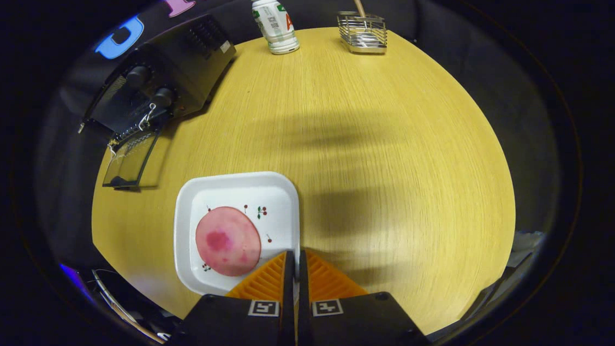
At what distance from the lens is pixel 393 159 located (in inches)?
6.45

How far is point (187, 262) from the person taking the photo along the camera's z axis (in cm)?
15.5

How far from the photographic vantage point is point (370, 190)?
0.513 ft

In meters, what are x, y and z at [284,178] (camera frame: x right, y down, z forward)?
(-0.022, 0.006, 0.164)

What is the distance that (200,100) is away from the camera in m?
0.22

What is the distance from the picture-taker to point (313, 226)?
0.505 feet

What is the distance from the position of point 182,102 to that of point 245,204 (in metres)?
0.21

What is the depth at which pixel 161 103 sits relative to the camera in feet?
0.57

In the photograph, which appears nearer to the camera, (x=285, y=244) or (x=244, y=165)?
(x=285, y=244)

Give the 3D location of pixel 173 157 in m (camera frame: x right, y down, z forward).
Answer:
(-0.212, -0.031, 0.227)

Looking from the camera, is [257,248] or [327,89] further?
[327,89]

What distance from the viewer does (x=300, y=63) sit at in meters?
0.26

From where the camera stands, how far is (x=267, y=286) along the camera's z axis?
0.09 metres

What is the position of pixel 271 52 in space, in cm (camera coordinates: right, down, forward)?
(-7.0, -29.4, 28.7)

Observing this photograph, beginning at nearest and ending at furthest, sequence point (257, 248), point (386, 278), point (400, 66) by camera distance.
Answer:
point (386, 278) < point (257, 248) < point (400, 66)

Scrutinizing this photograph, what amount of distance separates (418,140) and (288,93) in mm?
180

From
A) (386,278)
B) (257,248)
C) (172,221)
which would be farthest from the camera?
(172,221)

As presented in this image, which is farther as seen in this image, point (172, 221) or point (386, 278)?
point (172, 221)

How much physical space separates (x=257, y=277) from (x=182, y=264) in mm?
136

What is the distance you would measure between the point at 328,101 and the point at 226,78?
235mm

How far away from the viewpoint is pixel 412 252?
0.414 ft

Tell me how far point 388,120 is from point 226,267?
0.26 meters

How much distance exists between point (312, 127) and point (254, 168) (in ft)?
0.27
